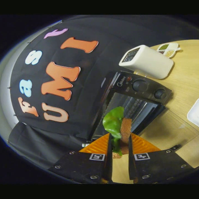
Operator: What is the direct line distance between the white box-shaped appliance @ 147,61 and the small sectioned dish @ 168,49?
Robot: 175mm
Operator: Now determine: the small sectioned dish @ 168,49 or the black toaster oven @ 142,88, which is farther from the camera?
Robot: the small sectioned dish
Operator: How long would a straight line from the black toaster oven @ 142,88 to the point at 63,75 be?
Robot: 675mm
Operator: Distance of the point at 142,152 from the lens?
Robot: 74mm
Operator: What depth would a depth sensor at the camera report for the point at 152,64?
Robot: 244mm
